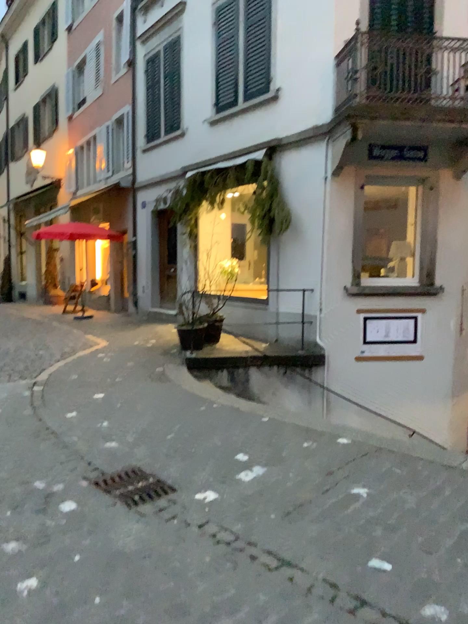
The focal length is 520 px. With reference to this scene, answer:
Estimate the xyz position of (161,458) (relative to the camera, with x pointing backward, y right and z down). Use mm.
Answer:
(-3711, -519, 1101)

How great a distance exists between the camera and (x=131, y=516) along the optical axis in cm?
289

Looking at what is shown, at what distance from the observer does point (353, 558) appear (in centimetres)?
246

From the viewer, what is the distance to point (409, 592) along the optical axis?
2217 mm

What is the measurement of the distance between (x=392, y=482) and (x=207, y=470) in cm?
120

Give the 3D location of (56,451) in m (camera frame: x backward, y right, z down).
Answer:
(-3.81, -1.31, 1.08)

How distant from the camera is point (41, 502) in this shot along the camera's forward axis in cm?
302

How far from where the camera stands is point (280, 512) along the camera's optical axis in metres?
2.92

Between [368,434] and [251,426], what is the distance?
3.08ft

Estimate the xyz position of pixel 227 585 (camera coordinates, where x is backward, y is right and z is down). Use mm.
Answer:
(-2277, -28, 1235)

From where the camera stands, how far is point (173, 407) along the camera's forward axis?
15.6ft

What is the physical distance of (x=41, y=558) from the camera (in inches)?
96.0

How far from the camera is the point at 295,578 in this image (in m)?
2.33

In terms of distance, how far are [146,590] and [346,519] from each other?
1.15 metres

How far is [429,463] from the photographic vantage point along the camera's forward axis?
11.5 ft
